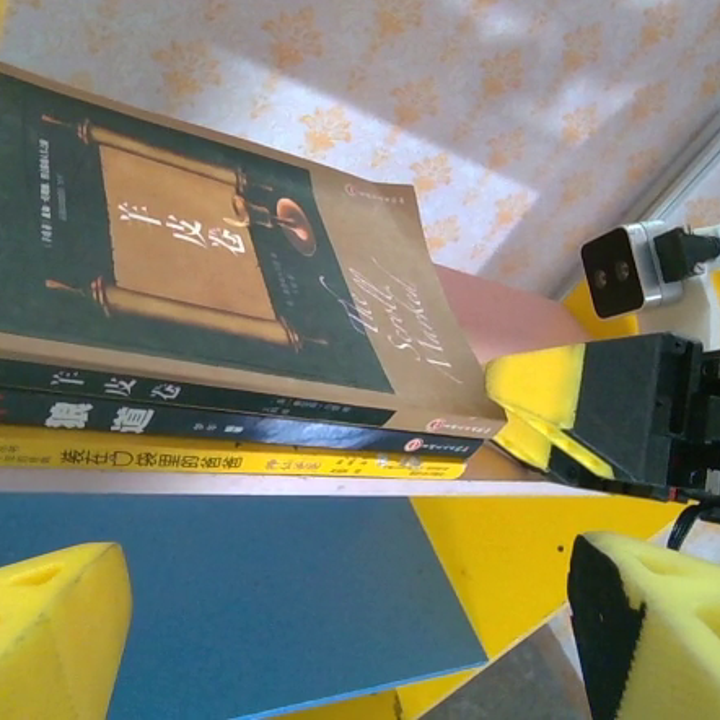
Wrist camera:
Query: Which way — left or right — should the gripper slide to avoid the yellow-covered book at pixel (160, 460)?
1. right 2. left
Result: 1
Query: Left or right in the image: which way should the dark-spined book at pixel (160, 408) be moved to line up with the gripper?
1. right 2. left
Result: 1
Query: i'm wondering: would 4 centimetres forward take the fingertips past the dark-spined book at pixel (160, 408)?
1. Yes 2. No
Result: 2
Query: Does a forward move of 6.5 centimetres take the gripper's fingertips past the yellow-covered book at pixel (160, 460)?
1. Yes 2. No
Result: 2
